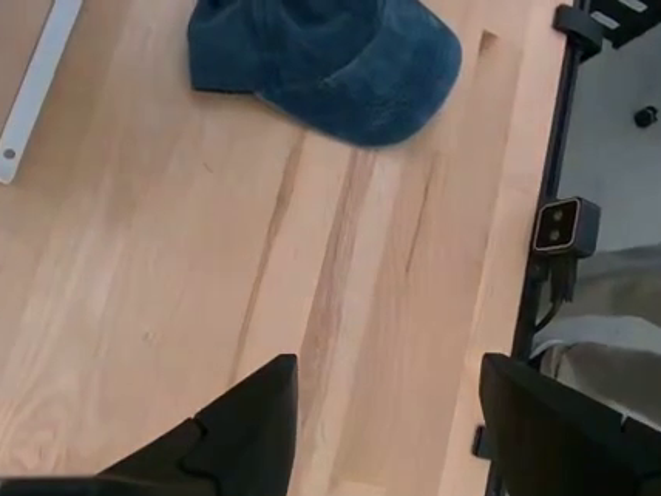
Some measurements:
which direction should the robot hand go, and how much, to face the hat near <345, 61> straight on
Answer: 1cm left, then 8cm up
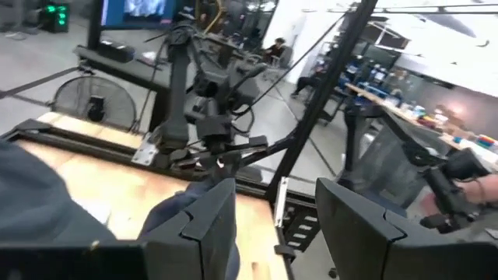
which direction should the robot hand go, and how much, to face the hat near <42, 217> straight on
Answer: 23cm left, then 11cm down
